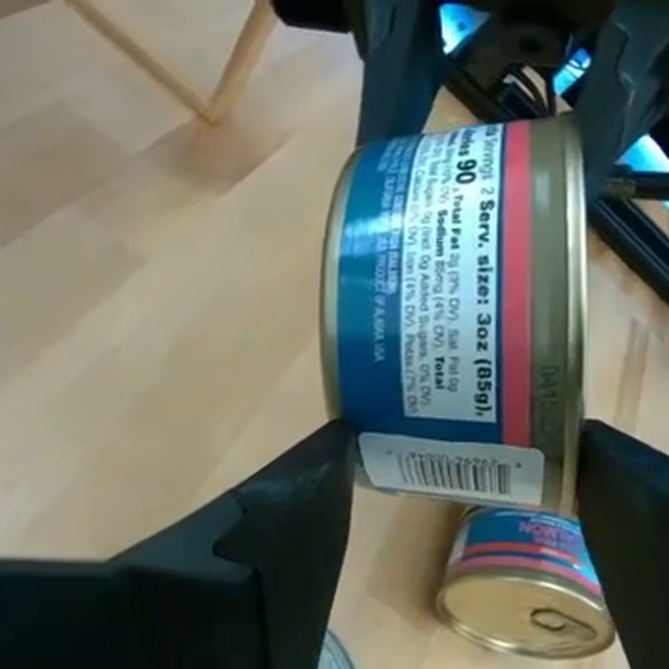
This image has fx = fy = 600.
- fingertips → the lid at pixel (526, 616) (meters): 0.225
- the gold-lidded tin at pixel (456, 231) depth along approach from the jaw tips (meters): 0.006
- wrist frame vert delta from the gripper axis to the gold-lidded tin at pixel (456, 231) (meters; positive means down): -0.038
